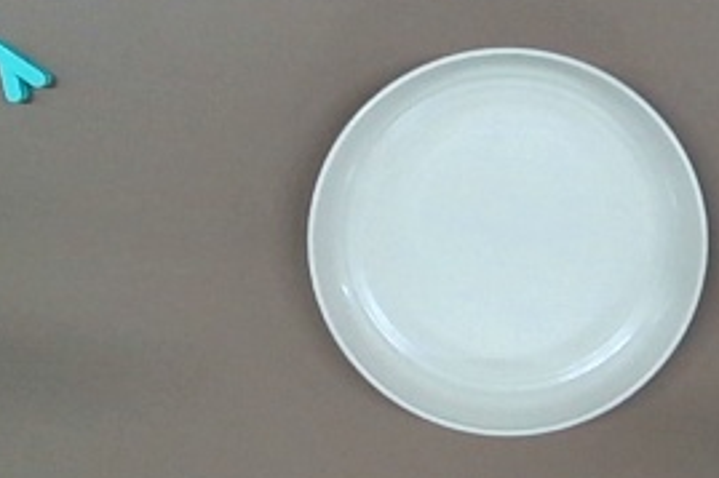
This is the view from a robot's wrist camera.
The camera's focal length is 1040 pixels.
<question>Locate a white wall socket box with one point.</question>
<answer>Can't see any white wall socket box</answer>
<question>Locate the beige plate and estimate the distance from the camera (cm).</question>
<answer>506,241, 53.4 cm</answer>
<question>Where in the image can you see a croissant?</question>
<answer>Not in this picture</answer>
